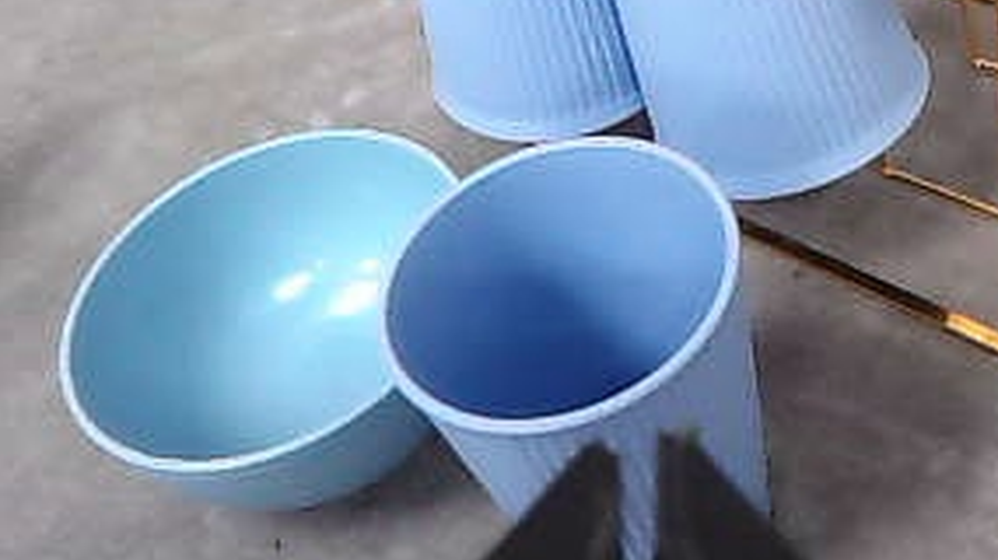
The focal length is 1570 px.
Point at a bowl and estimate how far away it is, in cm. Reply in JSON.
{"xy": [225, 365], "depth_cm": 48.0}
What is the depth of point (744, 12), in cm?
40.6
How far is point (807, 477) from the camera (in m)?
0.416
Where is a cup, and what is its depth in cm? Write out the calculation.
Location: (569, 313)
Opposite edges: (455, 193), (765, 502)
Apparent span = sqrt((765 - 455)^2 + (502 - 193)^2) = 438 px
True span ≈ 10.3 cm
Depth = focal length * true span / apparent span = 1570 * 10.3 / 438 = 36.9 cm
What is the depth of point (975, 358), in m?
0.430
